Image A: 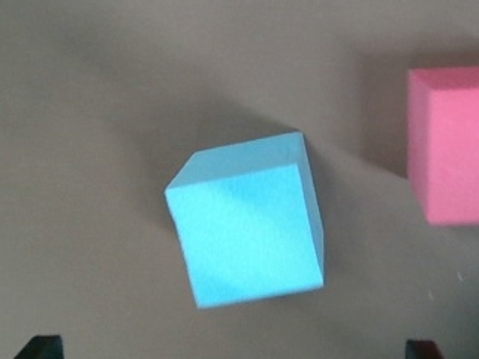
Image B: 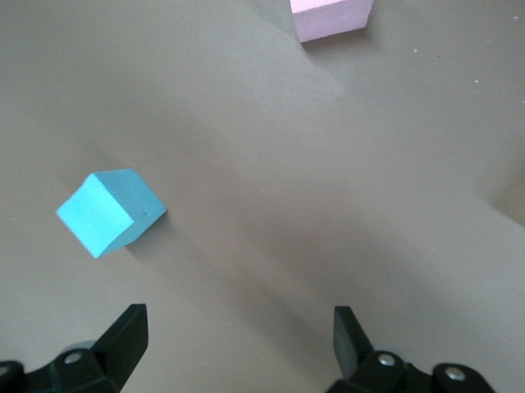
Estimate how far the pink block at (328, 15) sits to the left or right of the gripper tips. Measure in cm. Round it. Right 6cm
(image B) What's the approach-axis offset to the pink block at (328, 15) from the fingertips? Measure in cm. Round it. About 11cm
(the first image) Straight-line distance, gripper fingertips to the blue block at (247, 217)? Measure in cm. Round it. About 9cm
